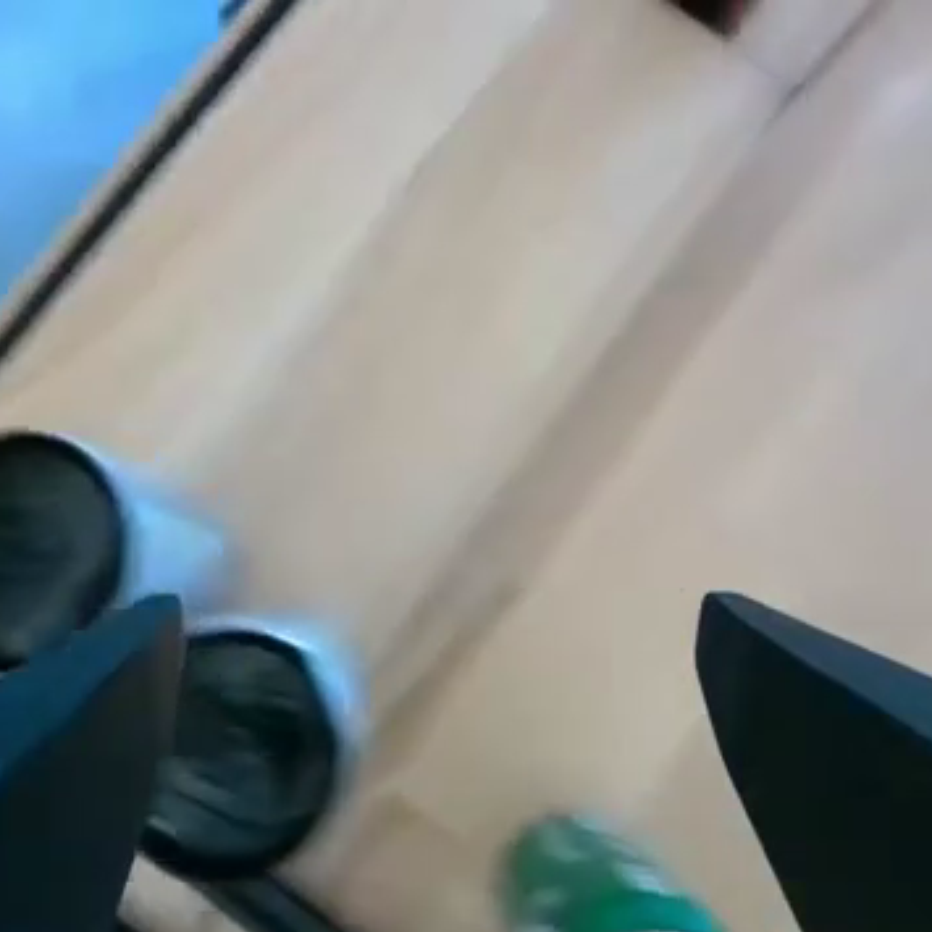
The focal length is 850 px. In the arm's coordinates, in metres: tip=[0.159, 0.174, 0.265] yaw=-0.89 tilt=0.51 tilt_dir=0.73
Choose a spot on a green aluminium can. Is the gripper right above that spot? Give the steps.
Green aluminium can: at (586, 891)
Spot straight below the gripper: (398, 622)
Error right in the image ≈ 0.061 m
Error up in the image ≈ -0.089 m
Image right, in the arm's axes = (cos(yaw), sin(yaw)) = (cos(-0.89), sin(-0.89)) = (0.629, -0.777)
Image up, in the arm's axes = (-sin(yaw), cos(yaw)) = (0.777, 0.629)
Move = error right × image right + error up × image up = 0.061 × (0.629, -0.777) + (-0.089) × (0.777, 0.629) = (-0.031, -0.103) m
New position = tip + move = (0.159, 0.174) + (-0.031, -0.103) = (0.128, 0.071) m
Distance to move = √((-0.031)² + (-0.103)²) = 0.108 m
Lined up (within 0.02 m)? 0.108 ≥ 0.02, so no
